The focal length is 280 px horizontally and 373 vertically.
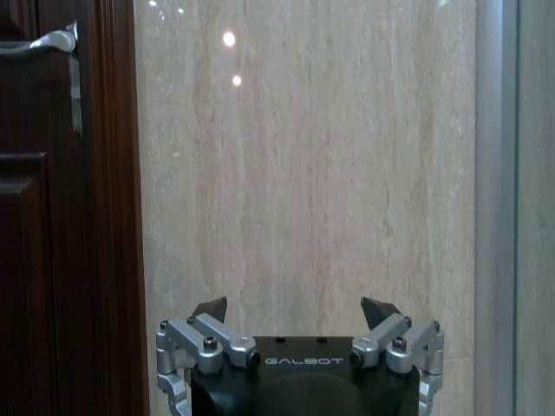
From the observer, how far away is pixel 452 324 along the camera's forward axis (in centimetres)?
45.8

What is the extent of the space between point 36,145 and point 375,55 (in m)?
0.57

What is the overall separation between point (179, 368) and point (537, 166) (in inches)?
23.05

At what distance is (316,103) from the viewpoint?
418 millimetres

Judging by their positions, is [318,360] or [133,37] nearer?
[318,360]

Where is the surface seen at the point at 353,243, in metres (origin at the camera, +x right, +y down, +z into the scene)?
(0.112, 0.036, 0.433)

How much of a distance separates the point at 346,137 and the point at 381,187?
8.1cm

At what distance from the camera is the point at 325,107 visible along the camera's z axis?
420mm

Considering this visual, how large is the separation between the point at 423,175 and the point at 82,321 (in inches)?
23.88

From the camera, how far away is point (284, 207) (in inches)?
16.48

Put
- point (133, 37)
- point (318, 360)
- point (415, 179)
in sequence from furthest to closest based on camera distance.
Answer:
point (415, 179), point (133, 37), point (318, 360)

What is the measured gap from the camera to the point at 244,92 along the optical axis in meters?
0.41

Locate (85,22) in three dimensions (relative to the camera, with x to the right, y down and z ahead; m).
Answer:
(-0.259, -0.189, 0.366)

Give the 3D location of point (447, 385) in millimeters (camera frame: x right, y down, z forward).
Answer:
(278, 216, 461)

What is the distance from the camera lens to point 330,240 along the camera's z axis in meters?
0.43

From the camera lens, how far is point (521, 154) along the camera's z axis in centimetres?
41.2

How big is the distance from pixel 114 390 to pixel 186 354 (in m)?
0.32

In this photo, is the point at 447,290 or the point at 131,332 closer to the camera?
the point at 131,332

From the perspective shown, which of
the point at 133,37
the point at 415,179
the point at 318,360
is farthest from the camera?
the point at 415,179

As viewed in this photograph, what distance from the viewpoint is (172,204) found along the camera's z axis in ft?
1.31

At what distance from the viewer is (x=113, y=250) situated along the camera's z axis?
370mm

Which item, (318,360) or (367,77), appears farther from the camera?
(367,77)
